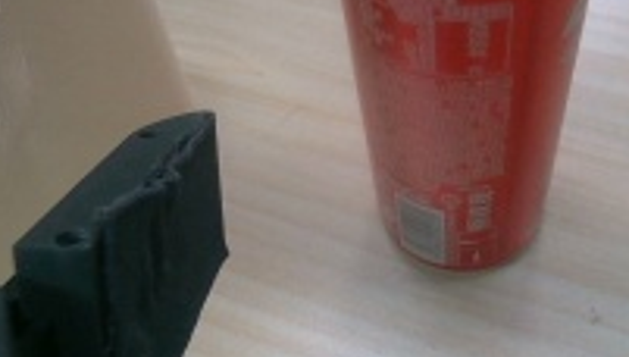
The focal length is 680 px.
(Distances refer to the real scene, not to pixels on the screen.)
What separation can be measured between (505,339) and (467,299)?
17mm

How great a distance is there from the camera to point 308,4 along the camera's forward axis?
0.298 metres

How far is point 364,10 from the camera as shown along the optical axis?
13.6 cm

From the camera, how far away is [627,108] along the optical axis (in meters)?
0.243

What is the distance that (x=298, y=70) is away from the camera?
27.8 cm

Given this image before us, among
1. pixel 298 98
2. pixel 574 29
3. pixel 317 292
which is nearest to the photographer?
pixel 574 29

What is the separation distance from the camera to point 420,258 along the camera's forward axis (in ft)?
0.708

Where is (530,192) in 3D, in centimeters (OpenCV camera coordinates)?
(6.0, 0.4, 18.5)

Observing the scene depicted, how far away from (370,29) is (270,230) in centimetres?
11.7

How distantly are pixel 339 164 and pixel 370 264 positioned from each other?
0.135 ft

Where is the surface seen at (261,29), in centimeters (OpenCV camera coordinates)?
(-2.2, -6.4, 29.4)

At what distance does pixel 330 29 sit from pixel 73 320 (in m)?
0.233

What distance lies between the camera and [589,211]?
224 mm

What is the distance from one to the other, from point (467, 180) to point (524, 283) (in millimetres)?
63

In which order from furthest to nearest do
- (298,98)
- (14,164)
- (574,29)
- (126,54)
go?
(298,98) > (126,54) > (14,164) > (574,29)

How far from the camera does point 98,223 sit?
7.1 cm

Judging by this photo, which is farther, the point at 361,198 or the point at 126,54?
the point at 361,198

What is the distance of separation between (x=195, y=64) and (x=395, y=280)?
0.128 meters

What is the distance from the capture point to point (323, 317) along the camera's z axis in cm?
22.2

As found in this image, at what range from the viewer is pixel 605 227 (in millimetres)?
220

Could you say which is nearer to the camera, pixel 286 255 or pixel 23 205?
pixel 23 205

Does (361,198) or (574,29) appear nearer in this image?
(574,29)

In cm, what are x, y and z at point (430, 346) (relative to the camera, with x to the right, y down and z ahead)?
(3.6, 5.1, 21.1)
